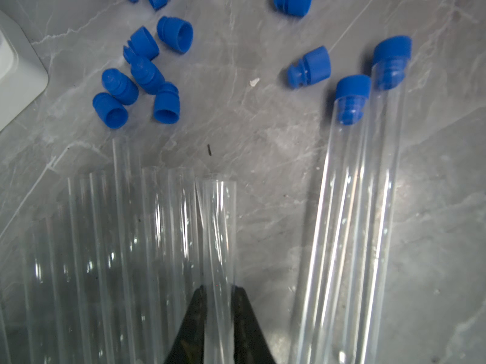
Depth check: is the blue stopper @ column 353, row 91 in front of point column 4, row 173 from the camera's point of view?

Yes.

What is the distance between the camera and point column 238, row 296? Report lengths in centimeters. Leave out the unit.

8.4

Seen from the camera, which is farther off, point column 175, row 304 or point column 320, row 345?

point column 175, row 304

What is the depth value of point column 375, row 58? Report lengths in centimeters. Leave out the unit.

11.5

How far away does point column 370, row 91 sit from the point where this was shot? Report lengths in centimeters. Leave out the unit.

12.0

Estimate how far the blue stopper @ column 353, row 91 lies from point column 354, row 184 in the physical scene. Report lengths in centimeters. Leave out the unit.

4.6

